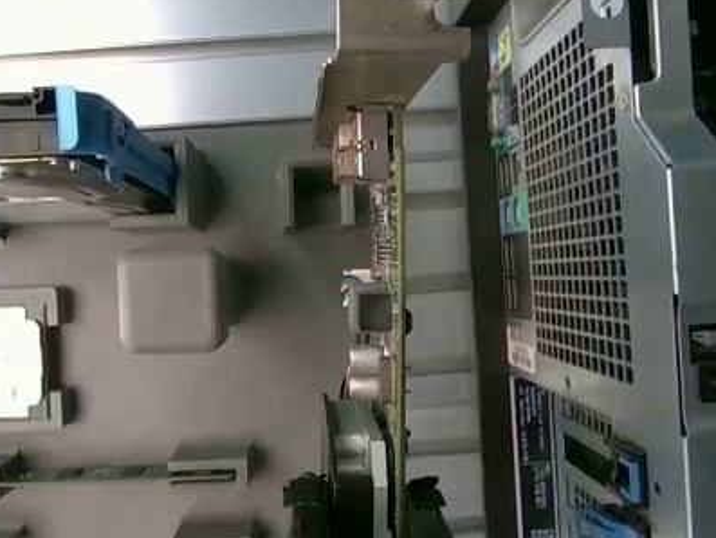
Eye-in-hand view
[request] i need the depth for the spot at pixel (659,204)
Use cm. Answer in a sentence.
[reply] The distance from the camera to the spot at pixel (659,204) is 18.5 cm.
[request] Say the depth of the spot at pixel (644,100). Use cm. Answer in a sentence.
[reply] The spot at pixel (644,100) appears at a camera distance of 19.5 cm.
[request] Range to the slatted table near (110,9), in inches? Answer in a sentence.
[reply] The camera sees the slatted table near (110,9) at a depth of 13.3 in.
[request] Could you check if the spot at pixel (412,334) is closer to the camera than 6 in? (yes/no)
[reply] No.
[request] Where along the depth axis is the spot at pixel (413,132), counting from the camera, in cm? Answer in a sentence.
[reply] The spot at pixel (413,132) lies at roughly 34.5 cm from the camera.
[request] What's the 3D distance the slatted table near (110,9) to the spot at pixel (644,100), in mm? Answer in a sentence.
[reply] The vector from the slatted table near (110,9) to the spot at pixel (644,100) has a length of 255 mm.
